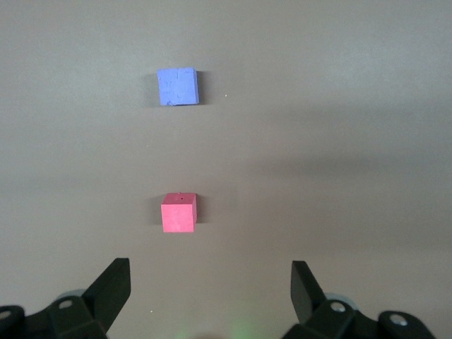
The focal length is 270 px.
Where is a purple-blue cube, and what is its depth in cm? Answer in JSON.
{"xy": [178, 82], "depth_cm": 46.0}
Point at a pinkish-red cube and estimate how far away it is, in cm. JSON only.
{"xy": [178, 205], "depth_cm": 52.1}
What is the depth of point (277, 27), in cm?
49.0
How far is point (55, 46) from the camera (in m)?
0.495
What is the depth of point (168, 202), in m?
0.531
